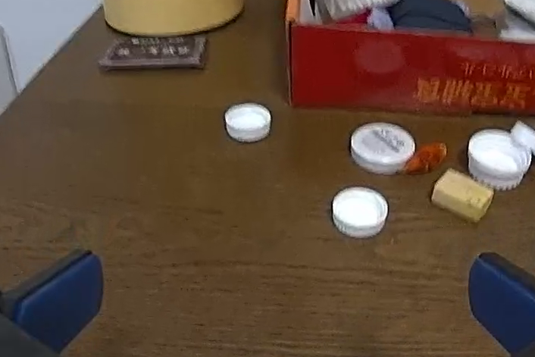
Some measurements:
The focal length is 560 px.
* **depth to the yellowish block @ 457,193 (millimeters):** 311
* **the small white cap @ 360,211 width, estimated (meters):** 0.030
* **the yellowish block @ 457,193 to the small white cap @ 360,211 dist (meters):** 0.059
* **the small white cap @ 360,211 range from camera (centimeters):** 30.3
